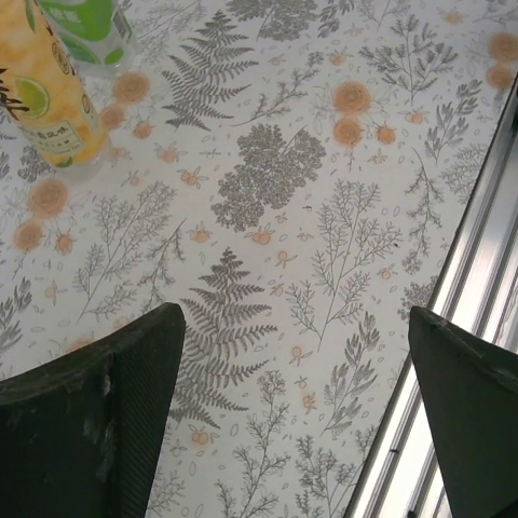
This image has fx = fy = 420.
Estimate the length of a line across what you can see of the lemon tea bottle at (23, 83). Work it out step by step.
Physical size: about 6.0 cm
Edge pixels: (0, 104), (62, 51)
Size in pixels = sqrt((62 - 0)^2 + (104 - 51)^2) = 82 px
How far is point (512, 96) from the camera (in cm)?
44.0
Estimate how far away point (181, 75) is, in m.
0.458
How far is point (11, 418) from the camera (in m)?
0.063
